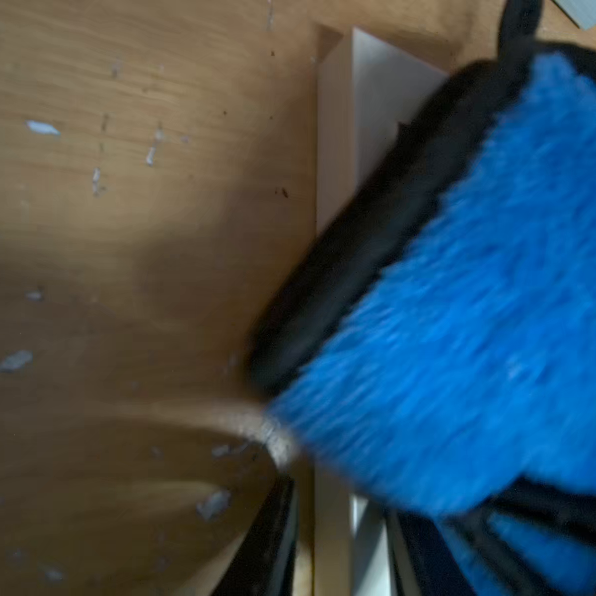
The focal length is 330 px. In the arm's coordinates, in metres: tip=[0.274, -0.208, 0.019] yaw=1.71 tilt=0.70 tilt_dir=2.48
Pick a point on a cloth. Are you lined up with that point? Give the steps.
Cloth: at (517, 283)
Spot straight below the gripper: (328, 486)
Error right in the image ~ 0.012 m
Error up in the image ~ 0.052 m
Image right, in the arm's axes = (cos(yaw), sin(yaw)) = (cos(1.71), sin(1.71)) = (-0.139, 0.990)
Image up, in the arm's axes = (-sin(yaw), cos(yaw)) = (-0.990, -0.139)
Move = error right * image right + error up * image up = 0.012 * (-0.139, 0.990) + 0.052 * (-0.990, -0.139) = (-0.053, 0.005) m
Target = tip + move = (0.274, -0.208) + (-0.053, 0.005) = (0.221, -0.203) m
Distance to move = sqrt((-0.053)**2 + 0.005**2) = 0.053 m
Lined up (within 0.02 m)? 0.053 >= 0.02, so no
